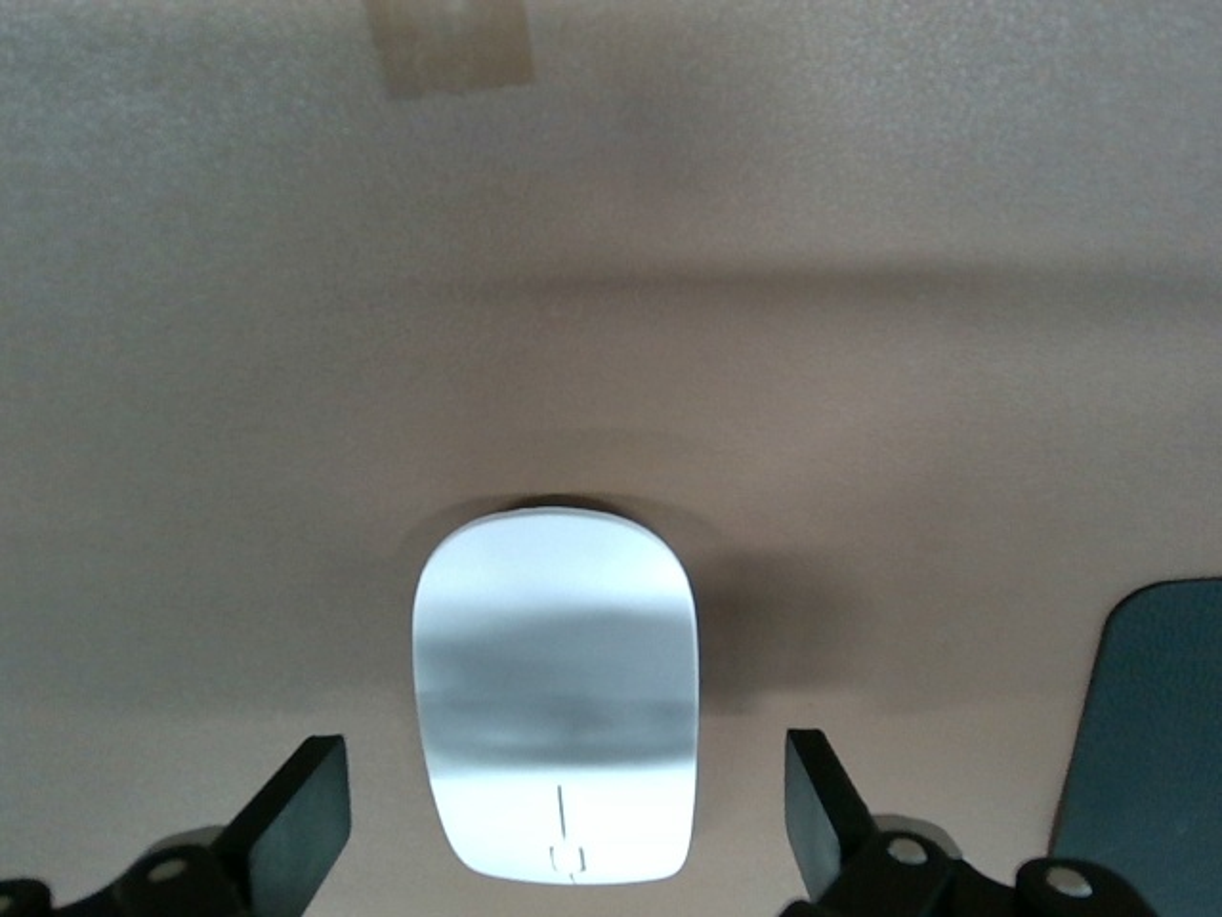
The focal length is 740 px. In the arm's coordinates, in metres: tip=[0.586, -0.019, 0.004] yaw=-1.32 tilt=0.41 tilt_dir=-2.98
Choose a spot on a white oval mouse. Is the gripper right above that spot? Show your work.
White oval mouse: at (554, 625)
Going straight down, the gripper lands at: (570, 746)
Offset right in the image ≈ -0.002 m
Offset up in the image ≈ 0.033 m
Image right, in the arm's axes = (cos(yaw), sin(yaw)) = (cos(-1.32), sin(-1.32)) = (0.248, -0.969)
Image up, in the arm's axes = (-sin(yaw), cos(yaw)) = (0.969, 0.248)
Move = offset right × image right + offset up × image up = -0.002 × (0.248, -0.969) + 0.033 × (0.969, 0.248) = (0.031, 0.010) m
Goal = tip + move = (0.586, -0.019) + (0.031, 0.010) = (0.617, -0.009) m
Length of the move = √(0.031² + 0.010²) = 0.033 m
Lined up (within 0.02 m)? 0.033 ≥ 0.02, so no
